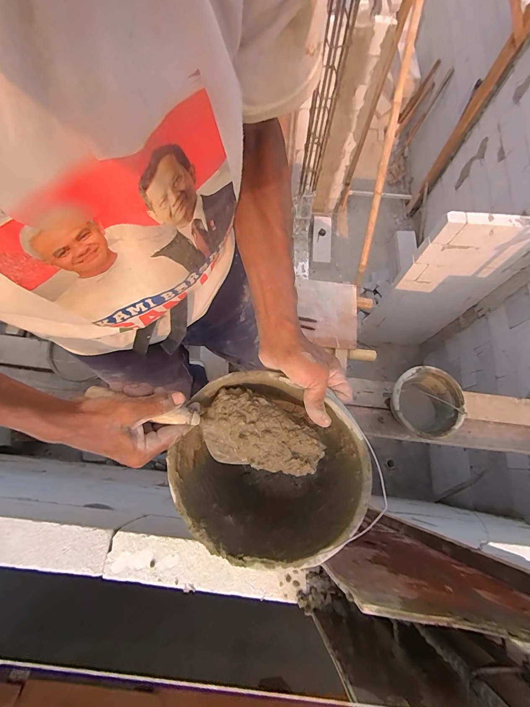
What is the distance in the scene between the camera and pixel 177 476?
0.45 m

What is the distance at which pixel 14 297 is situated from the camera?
272 millimetres

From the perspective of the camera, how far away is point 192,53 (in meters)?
0.19

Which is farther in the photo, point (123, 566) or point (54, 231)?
point (123, 566)

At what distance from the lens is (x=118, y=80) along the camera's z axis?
0.544 feet

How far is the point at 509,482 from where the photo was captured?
2.12 m

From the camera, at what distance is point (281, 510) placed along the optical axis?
523 mm

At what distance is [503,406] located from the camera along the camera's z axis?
4.528ft

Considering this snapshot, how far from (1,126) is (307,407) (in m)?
0.35

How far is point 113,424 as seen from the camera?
35.5cm

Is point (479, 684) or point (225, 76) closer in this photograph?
point (225, 76)

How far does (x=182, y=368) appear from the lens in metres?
0.79

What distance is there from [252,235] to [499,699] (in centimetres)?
47.7

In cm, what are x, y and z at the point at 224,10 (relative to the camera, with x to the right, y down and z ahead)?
(-2.2, -18.6, 18.3)

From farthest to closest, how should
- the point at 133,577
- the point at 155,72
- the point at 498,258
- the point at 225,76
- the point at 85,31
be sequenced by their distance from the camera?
the point at 498,258 → the point at 133,577 → the point at 225,76 → the point at 155,72 → the point at 85,31

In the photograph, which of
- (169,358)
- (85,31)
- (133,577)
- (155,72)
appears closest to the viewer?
(85,31)

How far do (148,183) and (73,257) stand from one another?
8.5 cm

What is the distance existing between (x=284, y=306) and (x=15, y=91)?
0.967 ft

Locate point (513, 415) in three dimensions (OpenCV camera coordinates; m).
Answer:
(1.015, 0.252, 1.371)

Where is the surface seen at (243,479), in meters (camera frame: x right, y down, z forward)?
(-0.036, 0.213, 0.566)

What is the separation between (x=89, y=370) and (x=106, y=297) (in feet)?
3.12
